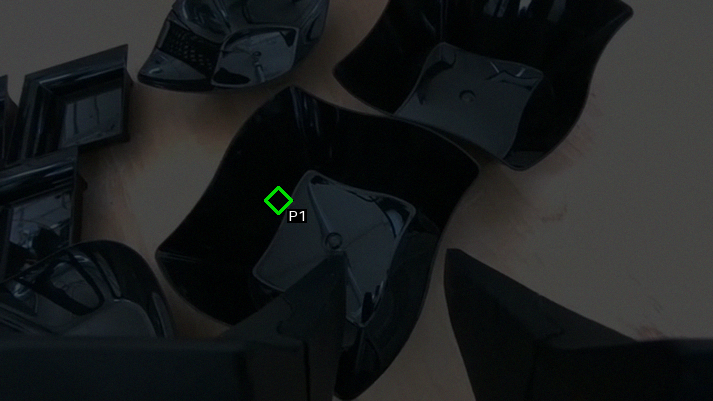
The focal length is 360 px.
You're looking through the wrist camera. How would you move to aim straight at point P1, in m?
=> left: 0.046, up: 0.000
